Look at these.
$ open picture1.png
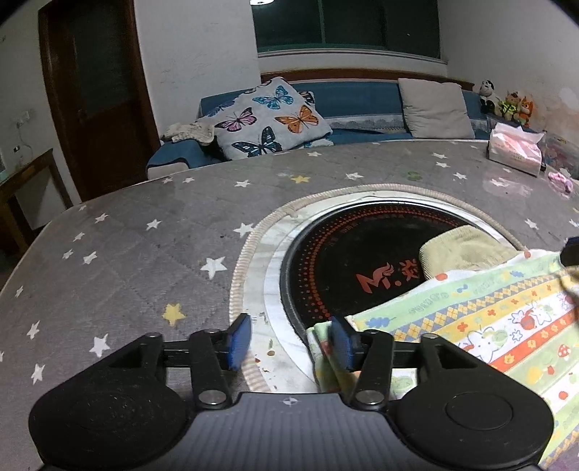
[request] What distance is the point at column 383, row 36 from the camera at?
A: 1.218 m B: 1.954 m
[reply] B
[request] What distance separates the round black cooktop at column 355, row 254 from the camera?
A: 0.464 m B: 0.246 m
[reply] B
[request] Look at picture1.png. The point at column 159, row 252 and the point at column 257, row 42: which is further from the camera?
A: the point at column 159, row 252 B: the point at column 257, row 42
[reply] B
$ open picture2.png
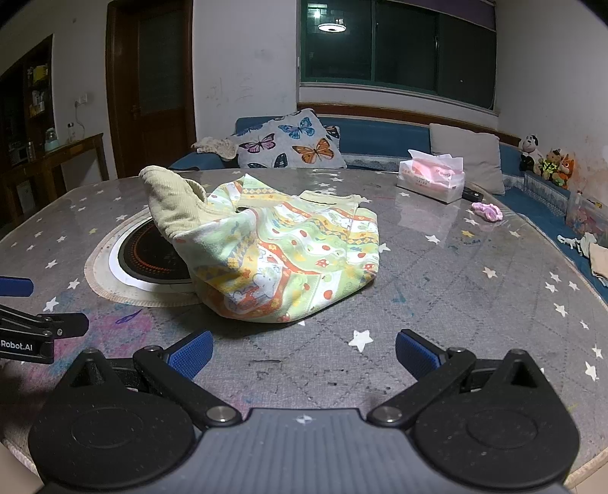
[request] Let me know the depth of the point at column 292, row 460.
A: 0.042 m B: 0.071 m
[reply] A
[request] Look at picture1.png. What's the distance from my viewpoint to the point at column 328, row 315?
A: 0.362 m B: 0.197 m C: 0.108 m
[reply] B
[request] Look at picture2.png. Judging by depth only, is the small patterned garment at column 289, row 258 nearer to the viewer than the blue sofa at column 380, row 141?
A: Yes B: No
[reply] A
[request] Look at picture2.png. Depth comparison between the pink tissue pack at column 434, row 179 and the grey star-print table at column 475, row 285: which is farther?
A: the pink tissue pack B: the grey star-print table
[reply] A
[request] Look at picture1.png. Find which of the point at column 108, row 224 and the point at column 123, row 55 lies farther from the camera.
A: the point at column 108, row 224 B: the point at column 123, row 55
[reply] B
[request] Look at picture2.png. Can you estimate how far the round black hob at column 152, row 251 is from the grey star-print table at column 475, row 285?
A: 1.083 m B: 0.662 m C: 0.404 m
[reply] C
